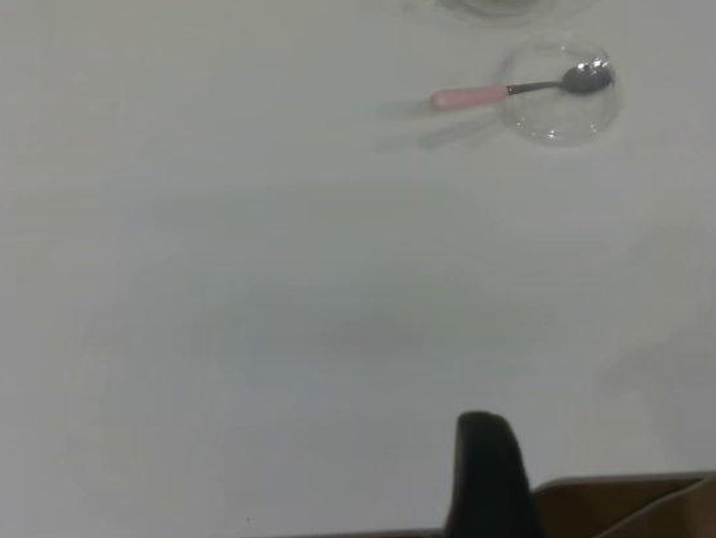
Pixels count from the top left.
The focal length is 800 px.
Question: What's the distance from my viewpoint to pixel 638,442?
Answer: 468 mm

Question: What's the difference between how far pixel 464,157 is and how far pixel 245,489 is from the camera?
Answer: 99 mm

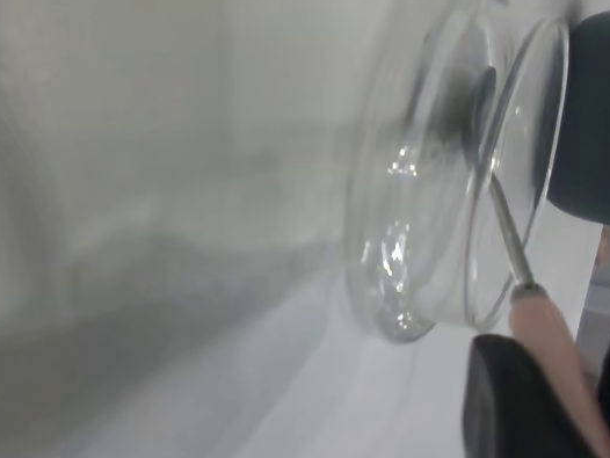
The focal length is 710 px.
Question: What's the distance from my viewpoint to pixel 313,334?
Answer: 150 mm

Question: What's the difference between how far pixel 349,347 is and how far pixel 194,386 is from the camera?
Answer: 58 mm

